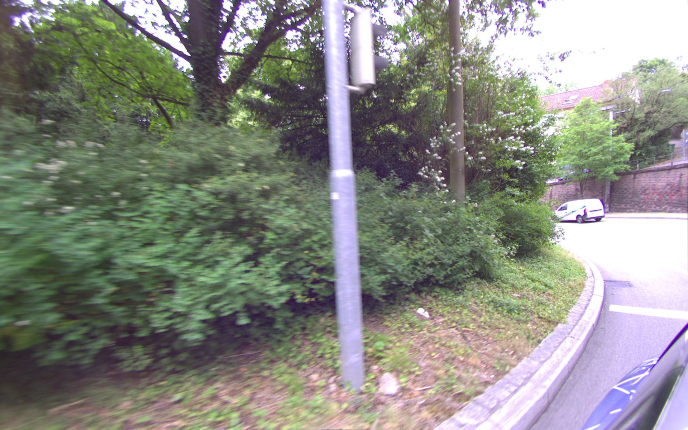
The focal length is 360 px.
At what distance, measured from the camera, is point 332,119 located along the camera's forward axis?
9.26 feet

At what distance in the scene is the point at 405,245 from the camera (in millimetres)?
4584

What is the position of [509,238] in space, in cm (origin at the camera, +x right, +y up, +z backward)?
(382, -59, -798)

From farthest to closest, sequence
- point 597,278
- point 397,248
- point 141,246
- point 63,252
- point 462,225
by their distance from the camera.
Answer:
1. point 597,278
2. point 462,225
3. point 397,248
4. point 141,246
5. point 63,252

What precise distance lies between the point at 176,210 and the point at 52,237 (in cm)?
80

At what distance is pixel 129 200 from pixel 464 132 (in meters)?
6.59

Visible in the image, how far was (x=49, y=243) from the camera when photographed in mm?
2083

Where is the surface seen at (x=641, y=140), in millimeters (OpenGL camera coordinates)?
(32596, 7335, -38408)

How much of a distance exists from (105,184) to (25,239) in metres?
1.14

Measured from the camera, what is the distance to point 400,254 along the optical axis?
4811mm

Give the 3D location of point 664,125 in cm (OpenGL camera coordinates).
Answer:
(3395, 854, -3715)

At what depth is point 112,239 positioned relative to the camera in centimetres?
289

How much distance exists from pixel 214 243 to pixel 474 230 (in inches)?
189

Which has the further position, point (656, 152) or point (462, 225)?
point (656, 152)

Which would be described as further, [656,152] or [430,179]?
[656,152]

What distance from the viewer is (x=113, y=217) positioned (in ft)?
10.0

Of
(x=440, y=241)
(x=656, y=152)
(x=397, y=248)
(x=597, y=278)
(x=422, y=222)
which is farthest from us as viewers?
(x=656, y=152)

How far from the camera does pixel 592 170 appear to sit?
3392cm

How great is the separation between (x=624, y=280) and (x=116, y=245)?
9.94 metres

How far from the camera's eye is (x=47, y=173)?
2758 mm

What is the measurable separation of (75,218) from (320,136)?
8.65 metres

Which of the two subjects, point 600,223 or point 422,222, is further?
point 600,223

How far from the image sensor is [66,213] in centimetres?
290
